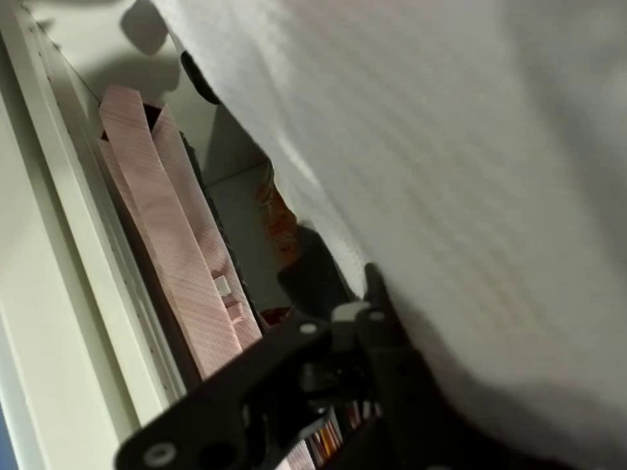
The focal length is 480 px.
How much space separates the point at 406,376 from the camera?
94mm

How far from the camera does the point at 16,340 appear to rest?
26.0 centimetres

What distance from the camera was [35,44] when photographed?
0.475 metres

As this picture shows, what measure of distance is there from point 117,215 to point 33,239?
0.096m

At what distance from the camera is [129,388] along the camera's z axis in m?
0.350

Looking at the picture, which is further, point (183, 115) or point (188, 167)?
point (183, 115)

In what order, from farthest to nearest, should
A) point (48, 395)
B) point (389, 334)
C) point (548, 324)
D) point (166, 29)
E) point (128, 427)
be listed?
point (166, 29) > point (128, 427) > point (48, 395) > point (389, 334) > point (548, 324)

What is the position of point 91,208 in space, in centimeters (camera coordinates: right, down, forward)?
(-18.3, -2.2, 39.9)

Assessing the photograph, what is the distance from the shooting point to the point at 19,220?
1.080ft

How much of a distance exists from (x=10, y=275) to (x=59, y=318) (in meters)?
0.050

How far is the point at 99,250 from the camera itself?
0.380 metres

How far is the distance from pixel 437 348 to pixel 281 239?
0.783 meters

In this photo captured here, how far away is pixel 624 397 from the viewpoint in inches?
2.90

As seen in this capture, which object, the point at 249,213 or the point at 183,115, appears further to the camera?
the point at 249,213

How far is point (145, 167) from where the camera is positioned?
405 millimetres

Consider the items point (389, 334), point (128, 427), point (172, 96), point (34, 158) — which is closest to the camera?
point (389, 334)

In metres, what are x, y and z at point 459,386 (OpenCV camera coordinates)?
(0.029, 0.030, 0.094)

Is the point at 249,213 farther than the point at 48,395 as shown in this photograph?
Yes

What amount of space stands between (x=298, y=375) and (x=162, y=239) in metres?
0.305

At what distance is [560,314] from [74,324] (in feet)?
1.100

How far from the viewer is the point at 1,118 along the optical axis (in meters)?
0.376

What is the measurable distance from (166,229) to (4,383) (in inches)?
6.75

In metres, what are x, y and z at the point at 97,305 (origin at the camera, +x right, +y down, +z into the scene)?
(-0.171, 0.056, 0.382)
